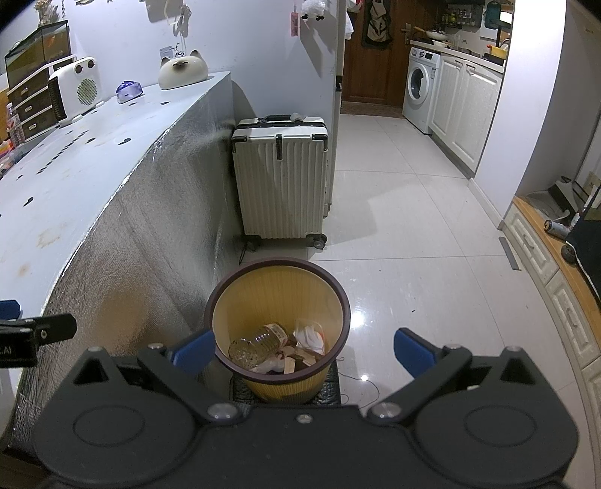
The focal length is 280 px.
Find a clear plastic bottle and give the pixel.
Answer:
[259, 344]

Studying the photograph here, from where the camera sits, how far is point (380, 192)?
1579mm

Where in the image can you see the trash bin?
(280, 320)

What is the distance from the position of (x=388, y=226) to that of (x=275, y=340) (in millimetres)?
1015

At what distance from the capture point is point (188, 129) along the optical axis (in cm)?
51.9

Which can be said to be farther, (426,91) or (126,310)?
(426,91)

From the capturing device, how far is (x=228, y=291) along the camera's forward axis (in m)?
0.508

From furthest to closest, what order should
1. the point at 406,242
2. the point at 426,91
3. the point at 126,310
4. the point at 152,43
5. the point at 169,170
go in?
1. the point at 426,91
2. the point at 406,242
3. the point at 152,43
4. the point at 169,170
5. the point at 126,310

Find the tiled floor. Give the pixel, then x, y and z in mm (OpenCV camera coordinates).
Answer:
[413,233], at (540, -140, 1343)

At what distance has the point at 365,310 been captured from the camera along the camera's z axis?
104.9 cm

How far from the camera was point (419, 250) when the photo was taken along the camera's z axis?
126.4 centimetres

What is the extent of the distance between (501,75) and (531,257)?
3.578 ft

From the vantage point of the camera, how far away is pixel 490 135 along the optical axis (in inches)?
53.28

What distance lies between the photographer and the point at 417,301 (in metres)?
1.073

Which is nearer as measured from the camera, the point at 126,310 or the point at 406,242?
the point at 126,310

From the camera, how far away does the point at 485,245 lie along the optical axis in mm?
1298

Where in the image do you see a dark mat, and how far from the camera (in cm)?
(331,391), 61.6 cm

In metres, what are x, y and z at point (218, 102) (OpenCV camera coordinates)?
(-0.270, -0.487, 0.728)

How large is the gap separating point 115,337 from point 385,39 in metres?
3.287

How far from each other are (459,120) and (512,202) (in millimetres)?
841

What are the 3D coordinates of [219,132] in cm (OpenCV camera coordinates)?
(-26.7, -39.5, 76.3)
